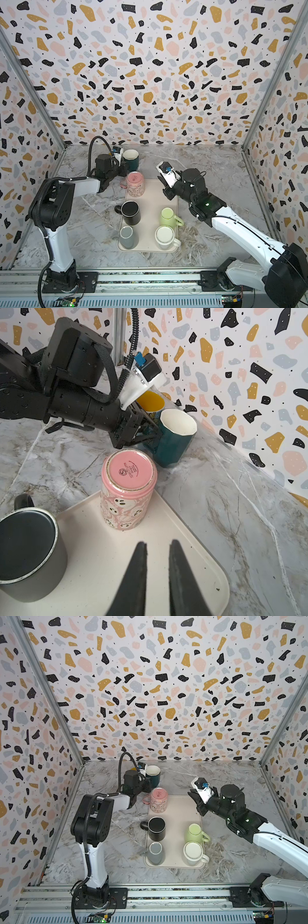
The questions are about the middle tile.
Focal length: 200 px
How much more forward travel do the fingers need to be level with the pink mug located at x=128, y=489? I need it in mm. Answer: 158 mm
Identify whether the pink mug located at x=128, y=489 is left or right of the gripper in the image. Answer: Left
